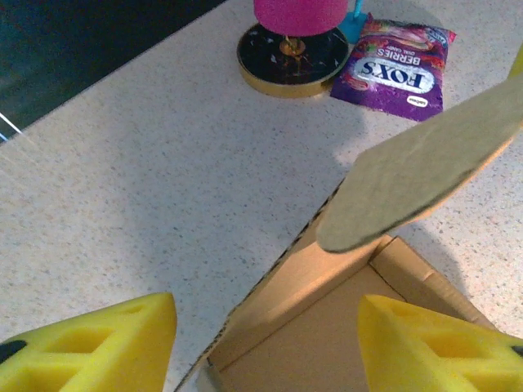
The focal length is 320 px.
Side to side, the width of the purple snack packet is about 0.12 m.
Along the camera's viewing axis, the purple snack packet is 0.39 m out.
